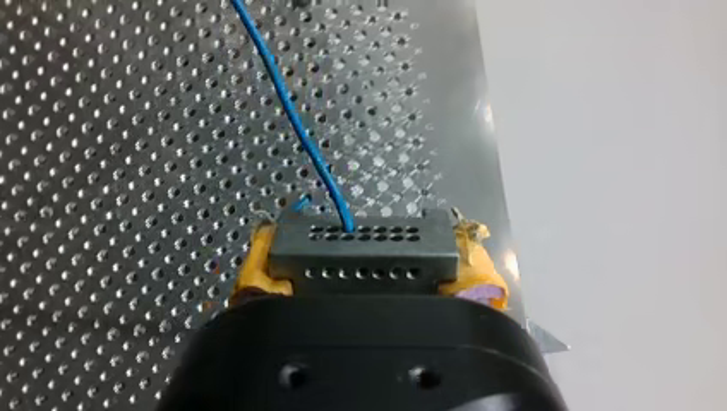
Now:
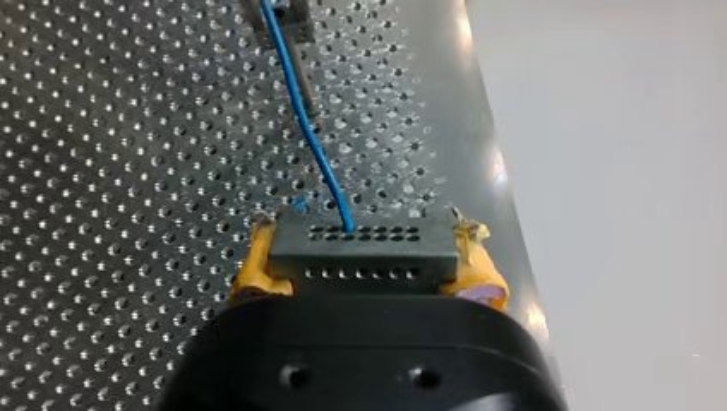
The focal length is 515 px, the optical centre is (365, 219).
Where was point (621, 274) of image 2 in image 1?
[581, 175]
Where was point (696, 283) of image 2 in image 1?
[649, 187]
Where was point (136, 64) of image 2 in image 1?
out of view
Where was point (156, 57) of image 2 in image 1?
out of view
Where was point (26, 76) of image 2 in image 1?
out of view
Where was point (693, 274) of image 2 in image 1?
[647, 179]
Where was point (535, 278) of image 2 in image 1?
[503, 174]
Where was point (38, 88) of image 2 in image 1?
out of view
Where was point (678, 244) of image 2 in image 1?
[637, 150]
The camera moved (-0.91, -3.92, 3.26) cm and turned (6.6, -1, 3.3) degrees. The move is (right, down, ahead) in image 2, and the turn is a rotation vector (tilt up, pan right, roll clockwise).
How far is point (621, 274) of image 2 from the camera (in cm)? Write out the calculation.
Same point in image 1: (581, 175)
Lens distortion: small
Corrected for the turn = (581, 175) rotated by (-6.6, 1, -3.3) degrees = (589, 222)
Disparity in y = 222 - 274 = -52 px
Pixels from centre = 222 - 219 = 3 px
Depth = (focal length * move down - pixels from centre * move ahead) / disparity = (515 * (-3.92) - 3 * 3.26) / (-52) = (-2018.8 - 9.78) / (-52) = -2028.58 / (-52) = 39.0 cm
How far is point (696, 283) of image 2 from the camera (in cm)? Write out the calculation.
Same point in image 1: (649, 187)
Lens distortion: small
Corrected for the turn = (649, 187) rotated by (-6.6, 1, -3.3) degrees = (660, 230)
Disparity in y = 230 - 283 = -53 px
Pixels from centre = 230 - 219 = 11 px
Depth = (focal length * move down - pixels from centre * move ahead) / disparity = (515 * (-3.92) - 11 * 3.26) / (-53) = (-2018.8 - 35.86) / (-53) = -2054.66 / (-53) = 38.8 cm
